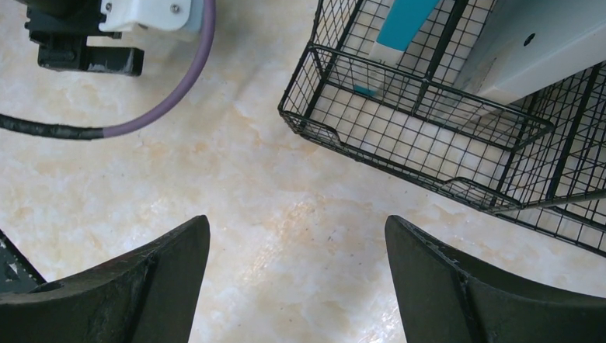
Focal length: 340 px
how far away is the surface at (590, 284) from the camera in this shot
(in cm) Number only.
26
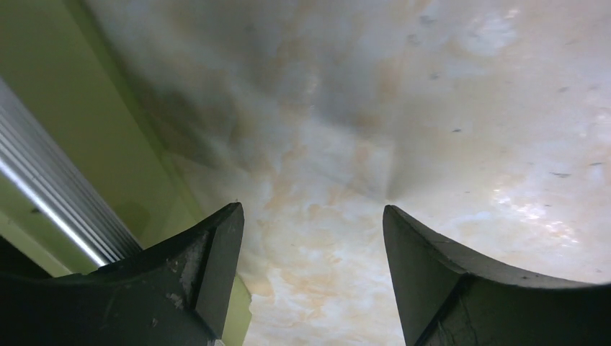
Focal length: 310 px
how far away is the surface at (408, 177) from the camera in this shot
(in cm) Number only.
14
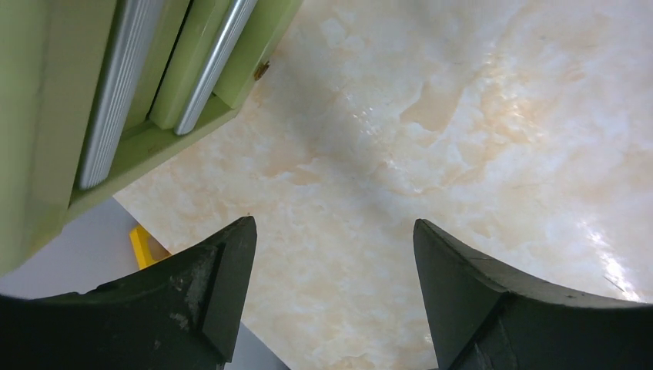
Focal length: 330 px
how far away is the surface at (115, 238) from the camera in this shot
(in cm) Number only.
41
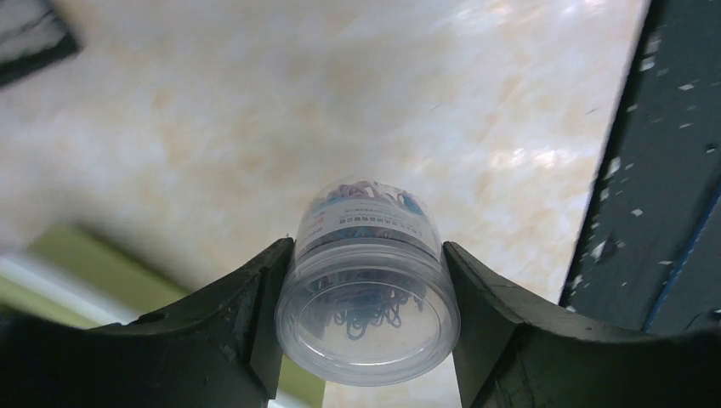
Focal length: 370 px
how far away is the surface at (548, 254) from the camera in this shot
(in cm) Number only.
25
